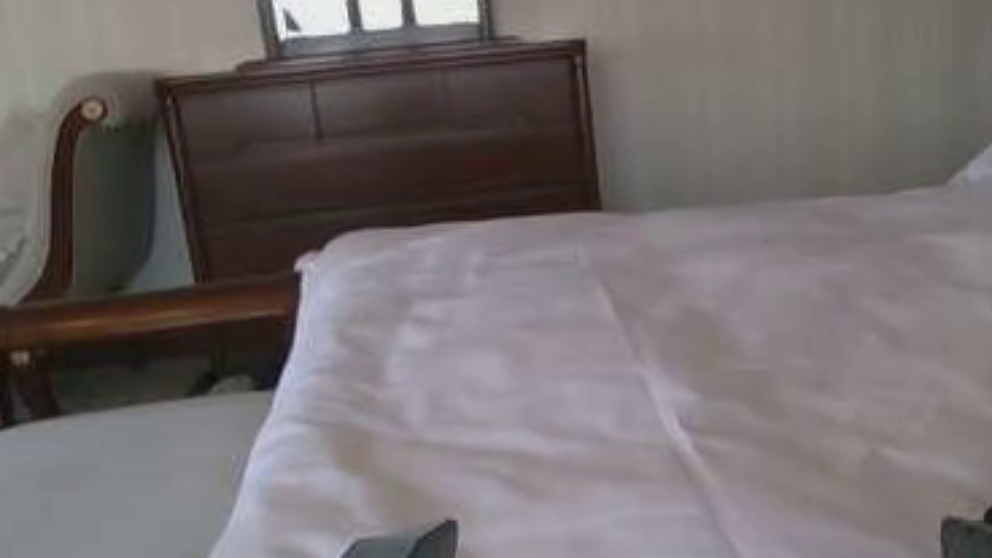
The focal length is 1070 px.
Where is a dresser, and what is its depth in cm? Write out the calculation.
Location: (300, 155)
Opposite edges: (179, 183), (589, 114)
Span in pixels = √((589 - 179)² + (183 - 114)²) = 416 px
Actual span ≈ 112.2 cm
Distance from the camera = focal length × actual span / span in pixels = 1070 × 112.2 / 416 = 288.6 cm
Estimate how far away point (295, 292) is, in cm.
151.9
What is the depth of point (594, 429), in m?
0.721
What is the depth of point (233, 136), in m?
2.840
